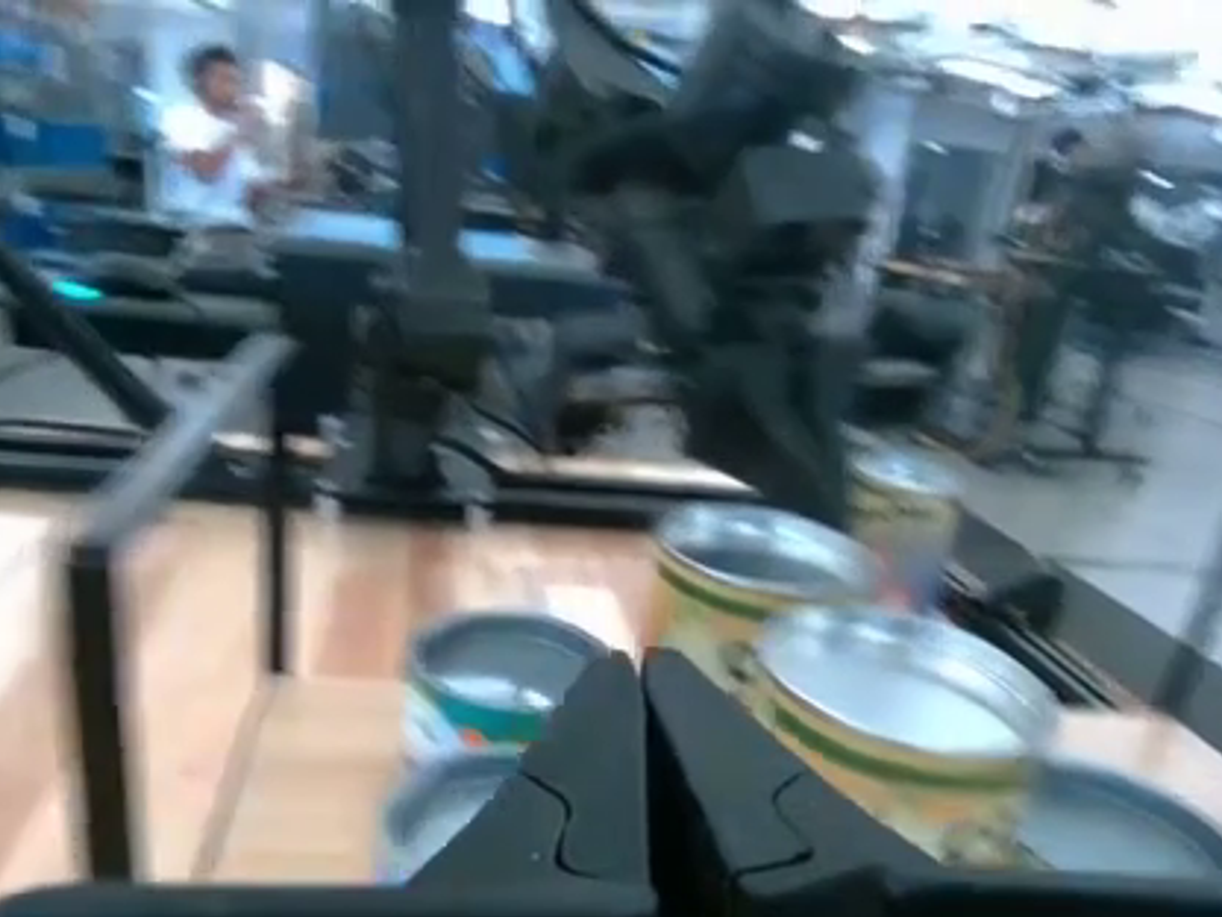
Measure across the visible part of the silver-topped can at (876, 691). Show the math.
Real size ≈ 7.0 cm
Edges: (772, 620), (1026, 795)
Size in the image = √((1026 − 772)² + (795 − 620)²) = 308 px
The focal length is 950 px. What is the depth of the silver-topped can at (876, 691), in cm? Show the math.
Depth = focal length × real size ÷ size in the image = 950 × 7.0 ÷ 308 = 21.6 cm
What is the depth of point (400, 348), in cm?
64.1
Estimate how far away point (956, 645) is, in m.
0.245
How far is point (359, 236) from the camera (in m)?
1.104
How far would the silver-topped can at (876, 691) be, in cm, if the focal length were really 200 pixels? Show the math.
Depth = focal length × real size ÷ size in the image = 200 × 7.0 ÷ 308 = 4.5 cm
